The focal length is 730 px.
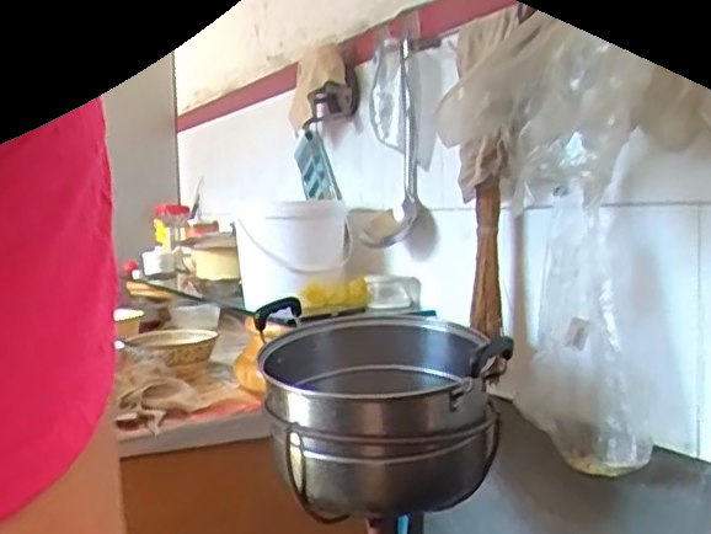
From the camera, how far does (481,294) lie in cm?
109.6

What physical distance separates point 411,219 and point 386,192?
0.15 metres

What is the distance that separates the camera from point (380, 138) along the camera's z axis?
147.1 cm

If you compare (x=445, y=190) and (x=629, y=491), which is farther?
(x=445, y=190)

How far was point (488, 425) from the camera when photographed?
3.097 ft

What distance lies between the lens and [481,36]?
107.9 centimetres

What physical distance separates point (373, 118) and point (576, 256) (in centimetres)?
69.7

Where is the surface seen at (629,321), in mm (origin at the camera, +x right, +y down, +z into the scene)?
(367, 73, 979)

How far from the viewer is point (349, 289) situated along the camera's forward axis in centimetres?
143.2

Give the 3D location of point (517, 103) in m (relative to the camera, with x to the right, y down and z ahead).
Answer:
(0.189, -0.191, 0.856)

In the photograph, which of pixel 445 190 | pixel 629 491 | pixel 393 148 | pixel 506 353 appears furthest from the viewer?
pixel 393 148

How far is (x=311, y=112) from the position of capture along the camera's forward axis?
160.4 cm

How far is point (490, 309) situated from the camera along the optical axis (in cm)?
111.2

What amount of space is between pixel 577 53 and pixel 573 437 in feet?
1.56

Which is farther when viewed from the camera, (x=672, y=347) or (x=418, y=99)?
(x=418, y=99)

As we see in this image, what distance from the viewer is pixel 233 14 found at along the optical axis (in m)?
2.23

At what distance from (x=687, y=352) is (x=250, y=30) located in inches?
64.91

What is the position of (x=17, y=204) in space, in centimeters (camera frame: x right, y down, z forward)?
(-9.9, -1.8, 21.5)

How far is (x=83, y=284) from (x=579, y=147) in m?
0.61

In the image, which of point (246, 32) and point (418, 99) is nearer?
point (418, 99)

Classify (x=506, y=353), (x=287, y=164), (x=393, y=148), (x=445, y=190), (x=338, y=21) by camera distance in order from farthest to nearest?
(x=287, y=164)
(x=338, y=21)
(x=393, y=148)
(x=445, y=190)
(x=506, y=353)

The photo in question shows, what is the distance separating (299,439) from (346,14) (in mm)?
1066

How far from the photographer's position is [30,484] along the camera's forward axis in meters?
0.21
